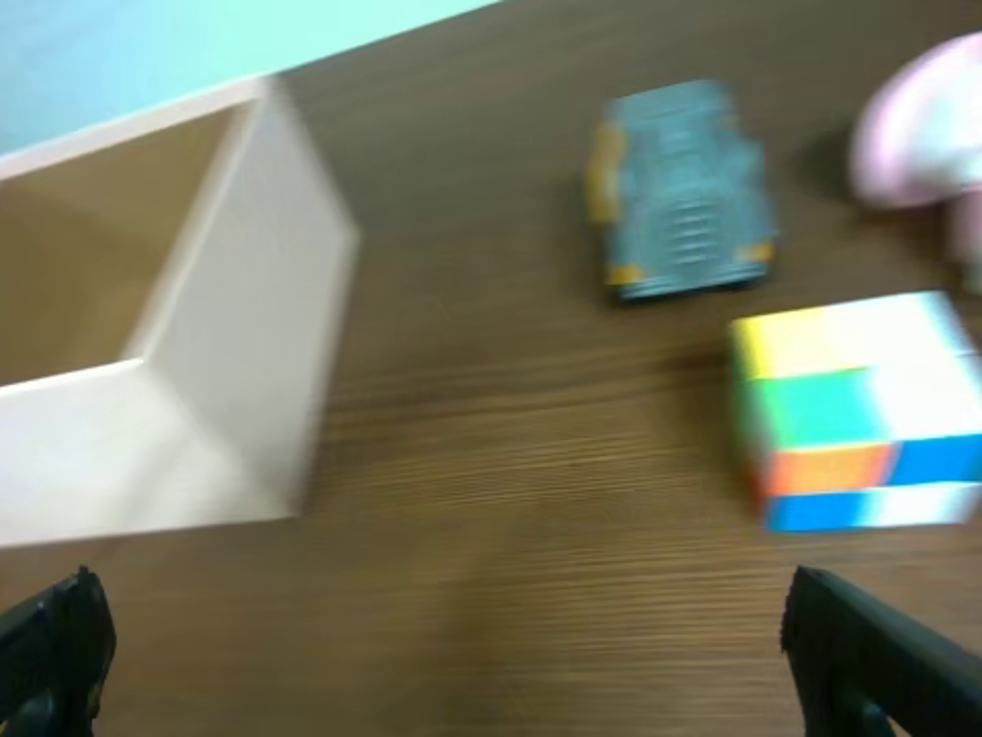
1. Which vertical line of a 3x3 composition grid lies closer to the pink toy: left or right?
right
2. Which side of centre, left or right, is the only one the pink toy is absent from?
left
